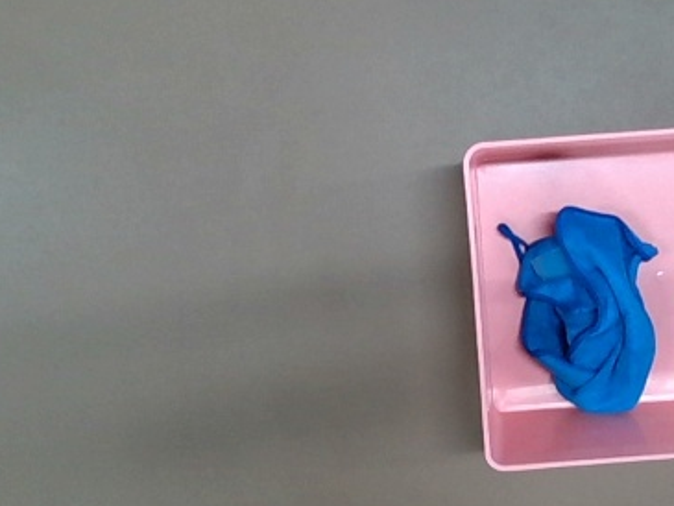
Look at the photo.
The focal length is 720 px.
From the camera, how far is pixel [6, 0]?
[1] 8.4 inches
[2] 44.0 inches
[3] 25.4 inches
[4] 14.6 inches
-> [3]
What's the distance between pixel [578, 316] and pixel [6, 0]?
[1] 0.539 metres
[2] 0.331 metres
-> [1]
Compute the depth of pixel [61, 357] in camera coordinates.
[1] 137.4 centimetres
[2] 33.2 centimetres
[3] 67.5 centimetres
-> [3]
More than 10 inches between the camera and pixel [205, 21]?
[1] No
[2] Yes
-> [2]
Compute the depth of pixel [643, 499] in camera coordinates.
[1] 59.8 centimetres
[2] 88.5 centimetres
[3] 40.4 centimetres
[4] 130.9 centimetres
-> [1]
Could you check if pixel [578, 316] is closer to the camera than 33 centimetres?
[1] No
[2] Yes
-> [1]
